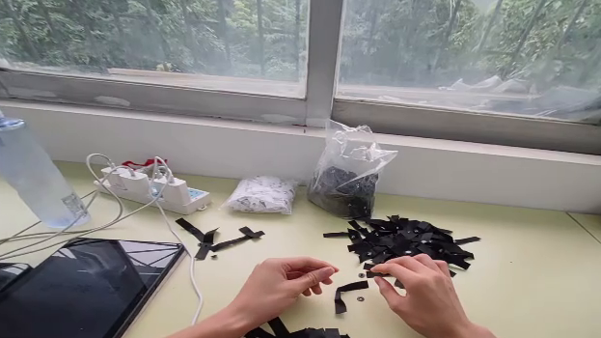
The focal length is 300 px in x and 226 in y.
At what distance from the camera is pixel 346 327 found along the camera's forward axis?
0.312 metres

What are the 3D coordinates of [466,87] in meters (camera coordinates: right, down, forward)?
(0.467, -0.293, 0.903)

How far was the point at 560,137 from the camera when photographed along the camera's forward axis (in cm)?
64.8

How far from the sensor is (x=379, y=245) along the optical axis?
18.08 inches

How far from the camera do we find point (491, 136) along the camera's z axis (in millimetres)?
683

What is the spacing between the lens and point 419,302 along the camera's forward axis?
0.934 ft

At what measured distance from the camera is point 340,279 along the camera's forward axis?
386 mm

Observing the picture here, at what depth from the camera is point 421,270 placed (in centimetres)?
31.3

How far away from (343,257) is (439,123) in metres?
0.467

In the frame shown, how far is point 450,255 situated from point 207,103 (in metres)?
0.613

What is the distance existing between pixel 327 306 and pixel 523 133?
2.140 feet

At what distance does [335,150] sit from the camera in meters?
0.490

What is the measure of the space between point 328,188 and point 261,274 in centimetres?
23.8

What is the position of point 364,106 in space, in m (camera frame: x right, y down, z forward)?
(0.138, -0.167, 0.693)

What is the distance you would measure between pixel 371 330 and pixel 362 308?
3.8 centimetres

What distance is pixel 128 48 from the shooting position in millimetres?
4448

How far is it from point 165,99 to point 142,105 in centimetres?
5.1

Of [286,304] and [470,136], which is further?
[470,136]

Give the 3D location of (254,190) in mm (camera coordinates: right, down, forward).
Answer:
(-84, 54, 582)
